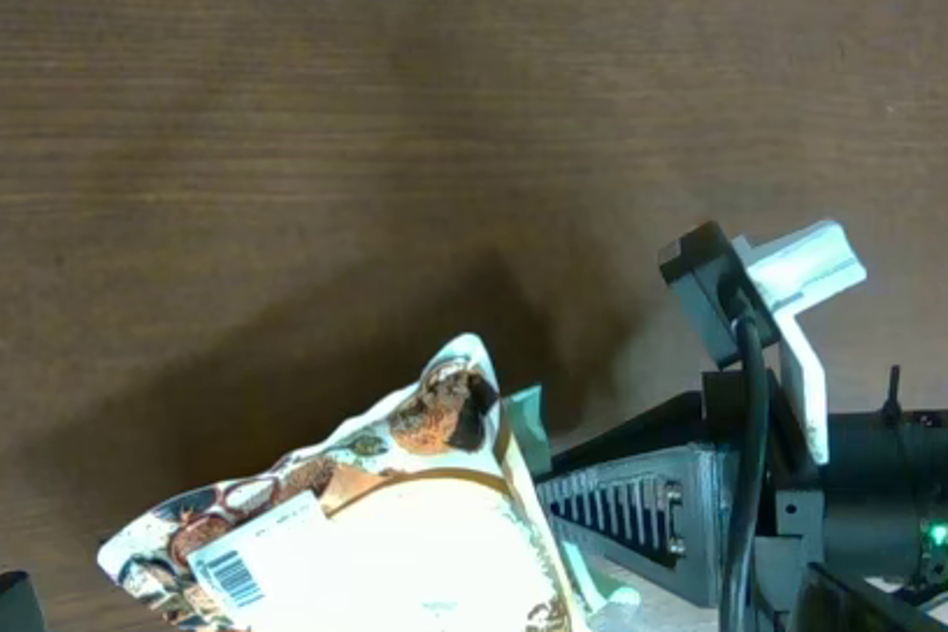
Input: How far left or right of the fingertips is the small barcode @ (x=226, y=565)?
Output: Left: 6.5 centimeters
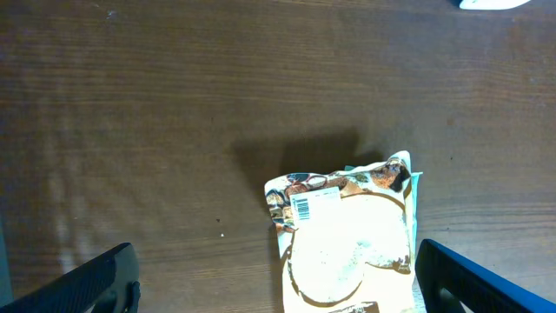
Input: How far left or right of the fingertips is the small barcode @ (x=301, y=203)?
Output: Right: 2.4 centimeters
